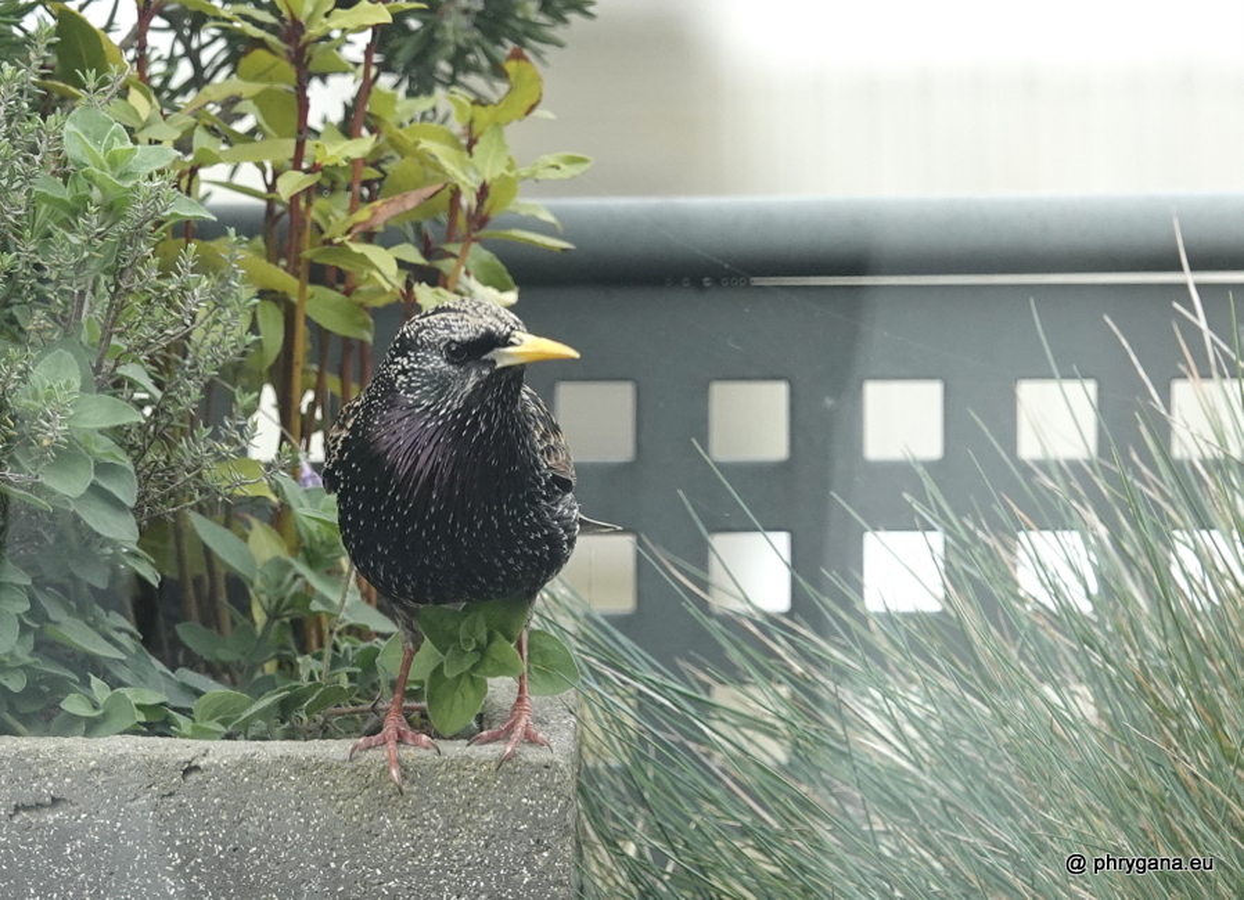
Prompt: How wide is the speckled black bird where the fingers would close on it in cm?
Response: ~8.1 cm.

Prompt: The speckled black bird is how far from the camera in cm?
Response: ~57.3 cm.

